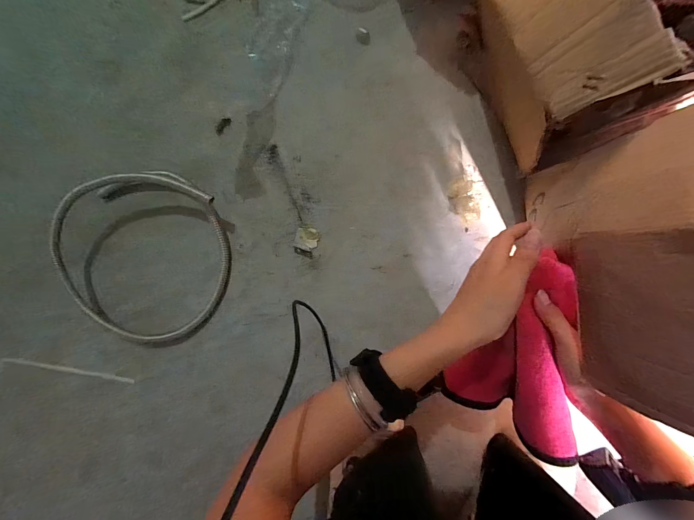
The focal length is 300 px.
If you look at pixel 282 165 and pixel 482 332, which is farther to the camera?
pixel 282 165

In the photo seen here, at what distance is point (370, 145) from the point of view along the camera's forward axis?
1.687ft

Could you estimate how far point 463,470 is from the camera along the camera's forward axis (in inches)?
18.56

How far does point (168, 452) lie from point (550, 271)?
655 millimetres

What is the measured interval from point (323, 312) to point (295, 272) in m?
0.085

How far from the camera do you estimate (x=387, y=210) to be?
19.85 inches

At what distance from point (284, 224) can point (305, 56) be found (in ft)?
0.979

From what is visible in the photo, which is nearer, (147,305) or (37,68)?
(147,305)

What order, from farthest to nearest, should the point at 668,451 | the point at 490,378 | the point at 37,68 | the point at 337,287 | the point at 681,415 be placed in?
1. the point at 37,68
2. the point at 337,287
3. the point at 490,378
4. the point at 668,451
5. the point at 681,415

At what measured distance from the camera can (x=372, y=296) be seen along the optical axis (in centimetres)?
49.0

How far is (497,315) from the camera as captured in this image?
246 mm

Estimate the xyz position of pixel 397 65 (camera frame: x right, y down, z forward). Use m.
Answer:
(0.085, -0.331, 0.506)

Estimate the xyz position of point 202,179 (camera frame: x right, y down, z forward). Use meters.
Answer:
(-0.262, -0.145, 0.539)

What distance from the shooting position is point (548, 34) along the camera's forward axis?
0.318 metres

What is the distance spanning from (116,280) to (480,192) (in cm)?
67.2

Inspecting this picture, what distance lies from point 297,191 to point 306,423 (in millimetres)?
372

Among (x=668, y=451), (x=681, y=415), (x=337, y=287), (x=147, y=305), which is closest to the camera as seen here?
(x=681, y=415)

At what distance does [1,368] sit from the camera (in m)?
0.646

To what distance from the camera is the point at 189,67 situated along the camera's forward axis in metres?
0.564

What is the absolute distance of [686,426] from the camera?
18.9 cm

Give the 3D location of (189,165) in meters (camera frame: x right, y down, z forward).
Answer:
(-0.286, -0.171, 0.541)

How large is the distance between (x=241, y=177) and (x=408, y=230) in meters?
0.312

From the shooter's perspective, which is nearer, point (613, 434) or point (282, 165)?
point (613, 434)
